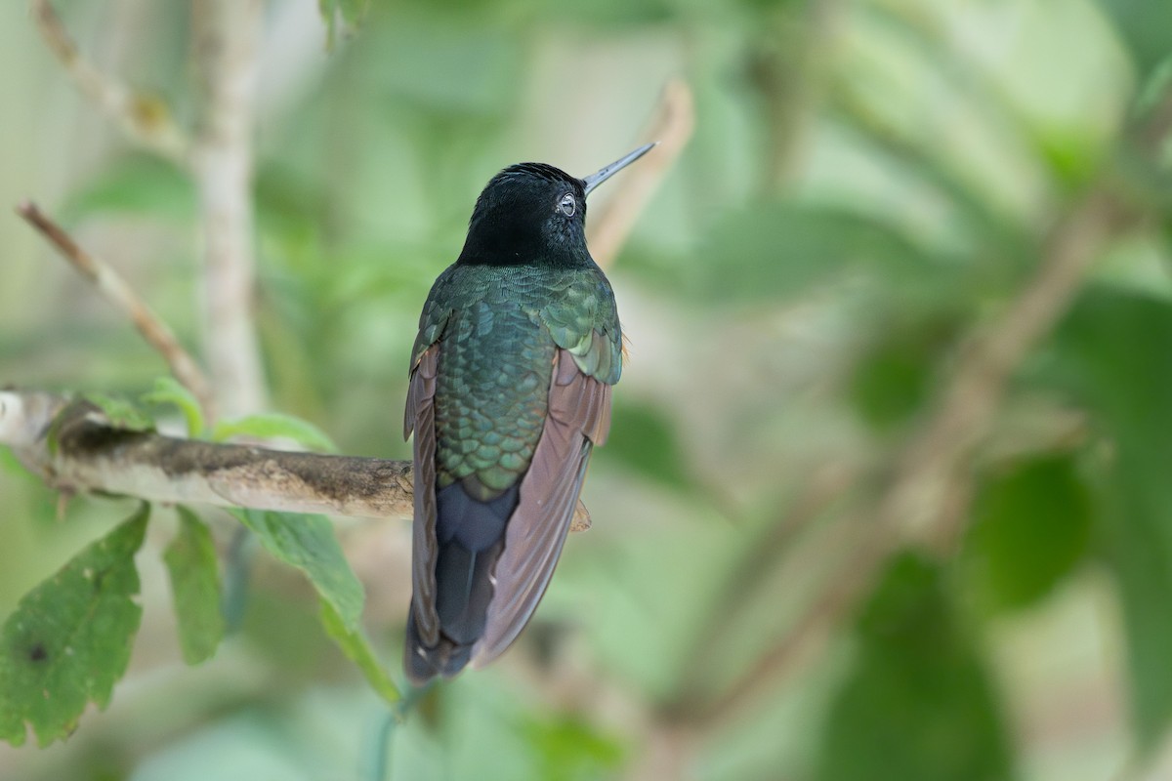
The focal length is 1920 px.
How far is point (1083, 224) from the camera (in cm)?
54.5
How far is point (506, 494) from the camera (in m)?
0.323
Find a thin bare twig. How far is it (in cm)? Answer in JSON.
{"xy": [127, 305], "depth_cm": 37.2}
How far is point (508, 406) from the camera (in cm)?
33.8
